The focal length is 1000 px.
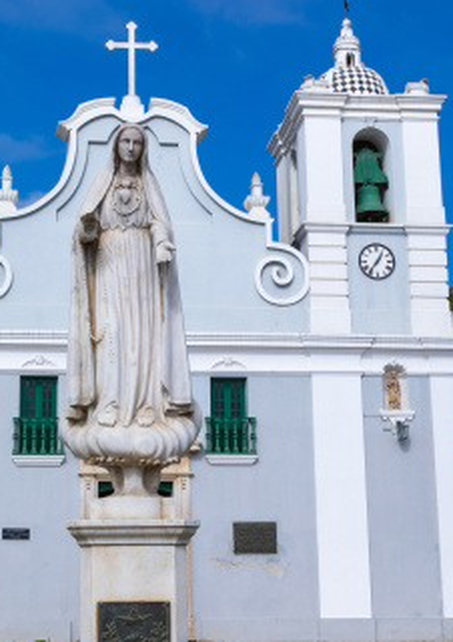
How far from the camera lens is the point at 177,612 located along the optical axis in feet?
12.8

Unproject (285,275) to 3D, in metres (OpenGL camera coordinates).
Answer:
(1.06, 0.80, -18.71)

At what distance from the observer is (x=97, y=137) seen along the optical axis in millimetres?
18664

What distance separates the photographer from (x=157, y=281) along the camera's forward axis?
14.8 feet

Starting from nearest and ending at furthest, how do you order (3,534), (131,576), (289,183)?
1. (131,576)
2. (3,534)
3. (289,183)

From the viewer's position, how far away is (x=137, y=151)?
15.2ft

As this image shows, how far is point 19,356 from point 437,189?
849cm

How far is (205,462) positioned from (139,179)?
12889 millimetres

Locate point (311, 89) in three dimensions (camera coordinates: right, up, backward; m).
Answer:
(1.54, 4.28, -19.50)

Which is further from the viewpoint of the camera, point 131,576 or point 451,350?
point 451,350

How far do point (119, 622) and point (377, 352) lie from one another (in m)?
14.9

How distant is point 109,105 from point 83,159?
110 centimetres

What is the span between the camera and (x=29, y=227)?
59.8 ft

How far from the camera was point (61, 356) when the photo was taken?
57.3ft

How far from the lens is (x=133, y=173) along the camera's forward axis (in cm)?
469

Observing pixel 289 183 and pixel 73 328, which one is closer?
pixel 73 328

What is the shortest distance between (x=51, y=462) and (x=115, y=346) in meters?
12.8

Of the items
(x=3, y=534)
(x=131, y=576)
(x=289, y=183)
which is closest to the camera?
(x=131, y=576)

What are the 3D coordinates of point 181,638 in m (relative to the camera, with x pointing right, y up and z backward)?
(-0.17, -1.26, -3.87)

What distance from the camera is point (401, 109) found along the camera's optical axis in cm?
1994

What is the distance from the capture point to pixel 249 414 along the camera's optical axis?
1766 centimetres

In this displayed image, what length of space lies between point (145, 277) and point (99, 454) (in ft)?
2.76

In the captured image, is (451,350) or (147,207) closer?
(147,207)
